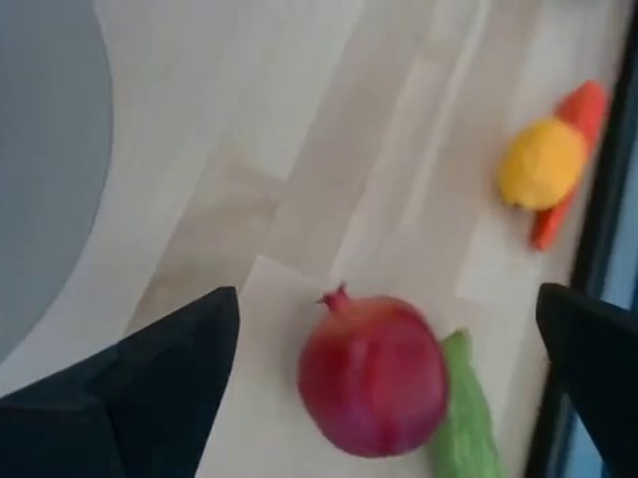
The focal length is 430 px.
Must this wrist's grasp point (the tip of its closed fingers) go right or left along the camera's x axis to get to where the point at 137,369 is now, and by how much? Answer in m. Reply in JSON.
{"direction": "left", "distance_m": 0.045}

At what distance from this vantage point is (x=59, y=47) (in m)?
0.234

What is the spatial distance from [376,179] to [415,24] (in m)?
0.126

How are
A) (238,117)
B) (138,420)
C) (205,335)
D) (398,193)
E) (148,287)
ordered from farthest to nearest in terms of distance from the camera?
1. (398,193)
2. (238,117)
3. (148,287)
4. (205,335)
5. (138,420)

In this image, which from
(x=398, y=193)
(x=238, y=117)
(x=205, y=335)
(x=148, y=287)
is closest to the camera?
(x=205, y=335)

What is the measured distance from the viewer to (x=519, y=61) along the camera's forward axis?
0.347 meters

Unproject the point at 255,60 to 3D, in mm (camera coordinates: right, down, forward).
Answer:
(-39, -112, 271)

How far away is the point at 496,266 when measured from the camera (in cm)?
31.8

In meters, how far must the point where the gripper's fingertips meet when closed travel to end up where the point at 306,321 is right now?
0.162

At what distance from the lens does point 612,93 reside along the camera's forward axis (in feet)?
1.244

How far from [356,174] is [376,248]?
5.1cm

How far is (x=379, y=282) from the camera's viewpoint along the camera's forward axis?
285 mm

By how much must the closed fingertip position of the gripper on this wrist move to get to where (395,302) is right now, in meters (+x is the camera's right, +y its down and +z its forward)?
(0.025, 0.016, 0.122)

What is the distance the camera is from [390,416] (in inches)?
7.86

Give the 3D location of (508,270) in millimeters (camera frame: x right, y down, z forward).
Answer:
(145, 24, 321)

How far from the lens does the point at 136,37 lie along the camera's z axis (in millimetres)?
249

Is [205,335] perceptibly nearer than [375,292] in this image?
Yes

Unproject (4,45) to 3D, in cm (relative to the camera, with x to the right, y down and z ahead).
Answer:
(-15.9, -9.8, 22.4)

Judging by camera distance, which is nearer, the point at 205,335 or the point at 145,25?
the point at 205,335

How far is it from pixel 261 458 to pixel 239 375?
49 millimetres

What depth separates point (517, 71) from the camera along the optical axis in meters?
0.345

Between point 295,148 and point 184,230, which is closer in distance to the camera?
point 184,230

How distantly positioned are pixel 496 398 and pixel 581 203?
0.182 meters

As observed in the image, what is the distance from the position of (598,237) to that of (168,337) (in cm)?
36.7

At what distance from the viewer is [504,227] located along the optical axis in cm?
32.4

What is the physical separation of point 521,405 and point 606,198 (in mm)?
186

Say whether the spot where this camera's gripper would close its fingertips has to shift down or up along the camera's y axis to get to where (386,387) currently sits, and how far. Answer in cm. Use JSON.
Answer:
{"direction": "down", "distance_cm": 5.1}
